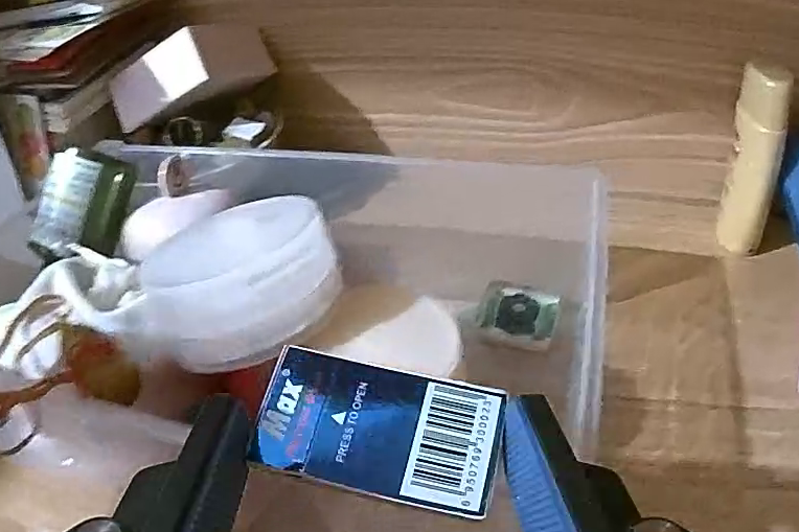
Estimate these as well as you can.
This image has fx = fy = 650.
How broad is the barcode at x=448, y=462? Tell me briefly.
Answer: Something like 0.6 inches.
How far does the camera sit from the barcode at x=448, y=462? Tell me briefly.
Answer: Close to 4.5 inches.
